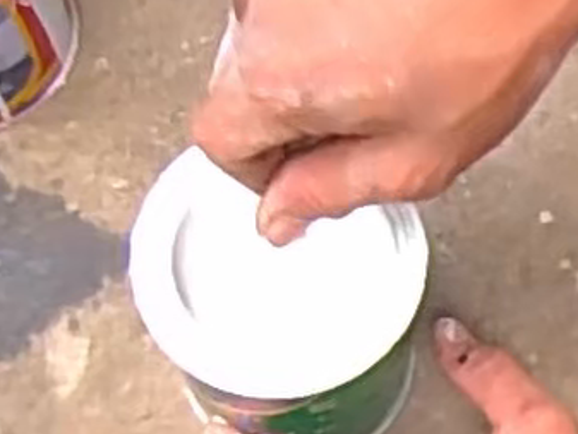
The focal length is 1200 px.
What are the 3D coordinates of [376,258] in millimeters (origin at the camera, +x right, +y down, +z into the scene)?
(30, 14, 412)

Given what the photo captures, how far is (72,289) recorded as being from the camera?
1.776 feet

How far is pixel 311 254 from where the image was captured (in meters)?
0.412

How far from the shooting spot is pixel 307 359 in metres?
0.397

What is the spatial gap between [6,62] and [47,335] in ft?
0.395

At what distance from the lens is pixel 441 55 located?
0.326 m

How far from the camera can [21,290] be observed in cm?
54.3

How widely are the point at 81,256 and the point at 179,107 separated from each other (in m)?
0.085

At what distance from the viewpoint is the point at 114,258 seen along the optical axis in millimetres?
544

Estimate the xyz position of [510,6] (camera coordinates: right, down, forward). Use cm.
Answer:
(6.0, -5.8, 32.5)

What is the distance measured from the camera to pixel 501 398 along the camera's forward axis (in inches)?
17.51

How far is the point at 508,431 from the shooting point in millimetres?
440

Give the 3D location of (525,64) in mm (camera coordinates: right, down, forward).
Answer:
(66, -43, 331)

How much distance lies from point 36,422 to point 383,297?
19.0 cm

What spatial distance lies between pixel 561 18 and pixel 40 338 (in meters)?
0.297

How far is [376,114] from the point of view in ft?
1.084

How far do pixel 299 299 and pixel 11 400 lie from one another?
6.98 inches
